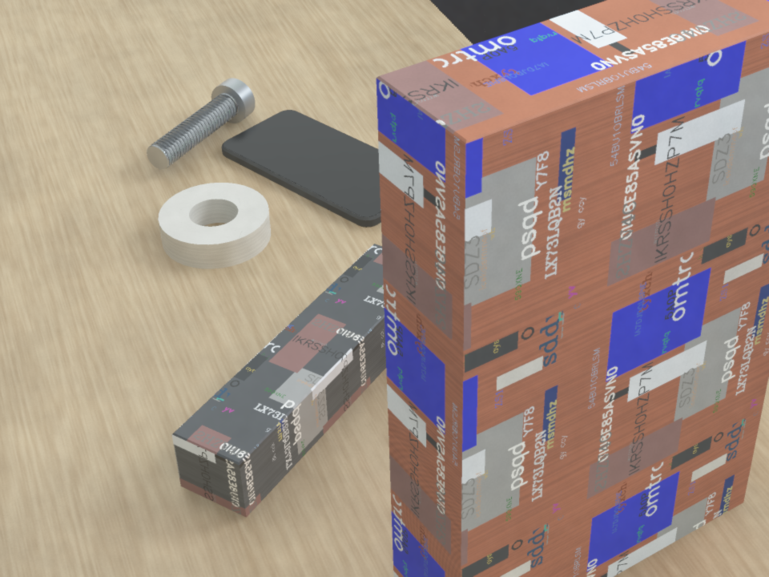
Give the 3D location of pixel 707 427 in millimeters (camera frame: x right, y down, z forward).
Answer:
(149, 64, 604)

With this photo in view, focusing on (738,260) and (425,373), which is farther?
(738,260)

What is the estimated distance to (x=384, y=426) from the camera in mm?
715

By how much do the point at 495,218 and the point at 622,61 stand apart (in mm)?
74

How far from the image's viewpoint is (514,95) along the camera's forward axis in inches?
17.61

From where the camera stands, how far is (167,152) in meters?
0.911

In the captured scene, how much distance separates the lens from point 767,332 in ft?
1.938

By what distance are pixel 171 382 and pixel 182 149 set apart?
230 millimetres

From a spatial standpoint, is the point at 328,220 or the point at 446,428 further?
the point at 328,220

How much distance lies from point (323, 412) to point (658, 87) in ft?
0.998

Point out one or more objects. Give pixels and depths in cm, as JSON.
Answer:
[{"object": "box", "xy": [287, 393], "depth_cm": 68.1}, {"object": "bolt", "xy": [203, 123], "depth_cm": 93.8}]

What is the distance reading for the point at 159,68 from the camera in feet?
3.452

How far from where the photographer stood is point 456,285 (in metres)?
0.465

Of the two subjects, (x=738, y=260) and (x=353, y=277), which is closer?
(x=738, y=260)

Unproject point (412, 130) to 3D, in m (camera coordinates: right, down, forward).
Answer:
(0.010, -0.055, 0.452)

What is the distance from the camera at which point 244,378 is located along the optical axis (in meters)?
0.691

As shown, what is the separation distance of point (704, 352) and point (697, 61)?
0.152 metres

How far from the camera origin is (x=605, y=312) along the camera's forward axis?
51.5cm
